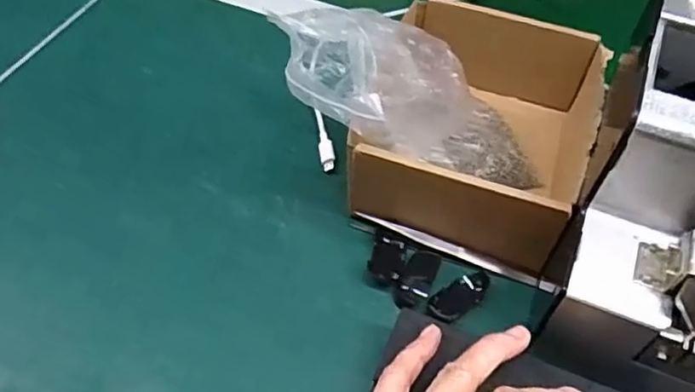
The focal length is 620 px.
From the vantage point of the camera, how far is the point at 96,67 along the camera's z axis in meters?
0.495

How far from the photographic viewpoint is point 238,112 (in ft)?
1.566

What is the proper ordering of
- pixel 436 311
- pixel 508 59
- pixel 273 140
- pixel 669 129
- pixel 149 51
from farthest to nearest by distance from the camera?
pixel 508 59
pixel 149 51
pixel 273 140
pixel 436 311
pixel 669 129

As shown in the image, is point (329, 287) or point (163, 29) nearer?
point (329, 287)

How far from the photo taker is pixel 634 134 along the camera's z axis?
0.281 metres

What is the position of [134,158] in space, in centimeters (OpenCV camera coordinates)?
(-15.1, -2.7, 43.7)

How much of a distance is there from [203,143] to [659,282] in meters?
0.312

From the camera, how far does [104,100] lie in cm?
47.1

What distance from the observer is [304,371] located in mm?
354

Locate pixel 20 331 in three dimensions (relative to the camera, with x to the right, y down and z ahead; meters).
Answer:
(-0.185, 0.077, 0.350)

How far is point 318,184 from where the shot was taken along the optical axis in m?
0.433

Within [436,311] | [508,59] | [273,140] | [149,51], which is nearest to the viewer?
[436,311]

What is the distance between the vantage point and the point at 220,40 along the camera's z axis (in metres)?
0.543

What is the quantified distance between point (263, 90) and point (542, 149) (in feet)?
0.725

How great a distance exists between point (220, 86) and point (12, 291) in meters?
0.222

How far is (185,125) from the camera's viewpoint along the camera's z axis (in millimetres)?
467

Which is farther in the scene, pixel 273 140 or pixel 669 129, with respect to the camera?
pixel 273 140

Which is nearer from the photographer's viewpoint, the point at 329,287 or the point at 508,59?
the point at 329,287

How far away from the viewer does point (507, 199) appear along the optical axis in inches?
14.90

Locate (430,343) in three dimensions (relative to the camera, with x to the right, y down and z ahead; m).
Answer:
(0.043, 0.076, 0.318)

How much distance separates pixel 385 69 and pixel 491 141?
10.3 cm

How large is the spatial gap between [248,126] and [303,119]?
0.042m

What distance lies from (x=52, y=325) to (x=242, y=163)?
0.534 ft
